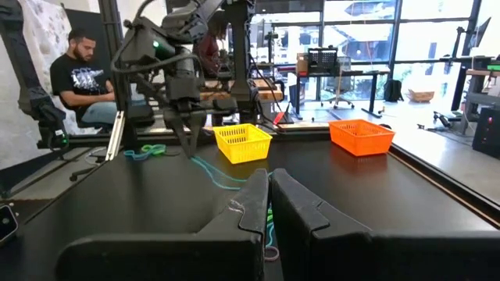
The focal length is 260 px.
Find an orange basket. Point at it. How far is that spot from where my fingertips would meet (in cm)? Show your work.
Where the fingertips would meet: pixel (273, 182), depth ≈ 10.9 cm
Orange basket: pixel (363, 137), depth ≈ 62.1 cm
Forward = object depth − fingertip depth = 62.1 − 10.9 = 51.2 cm
Right of the fingertips ≈ 27.2 cm
Down from the fingertips ≈ -2.3 cm
Total distance = √(forward² + right² + down²) = √(51.2² + 27.2² + (-2.3)²) = 58.0 cm
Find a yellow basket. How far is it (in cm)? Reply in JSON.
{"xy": [240, 151], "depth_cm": 60.1}
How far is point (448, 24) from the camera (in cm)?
345.4
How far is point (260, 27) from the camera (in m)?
3.496
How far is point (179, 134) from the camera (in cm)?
44.4
